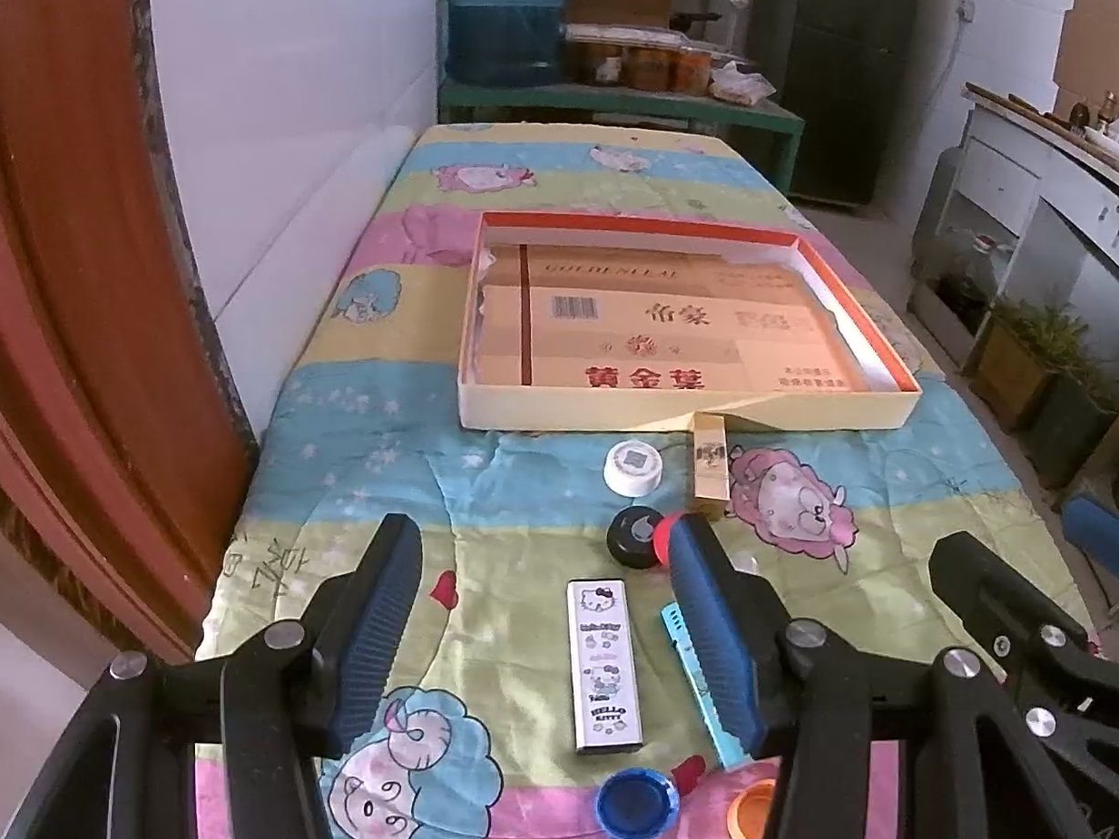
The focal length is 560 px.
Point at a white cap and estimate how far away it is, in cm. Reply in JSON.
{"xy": [632, 465], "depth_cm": 28.1}
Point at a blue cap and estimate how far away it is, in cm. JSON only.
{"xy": [636, 801], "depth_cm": 16.0}
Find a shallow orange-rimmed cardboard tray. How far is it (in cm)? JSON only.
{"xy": [596, 322], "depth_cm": 38.5}
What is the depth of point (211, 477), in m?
0.247
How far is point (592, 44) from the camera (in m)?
1.032
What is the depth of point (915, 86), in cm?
175.3
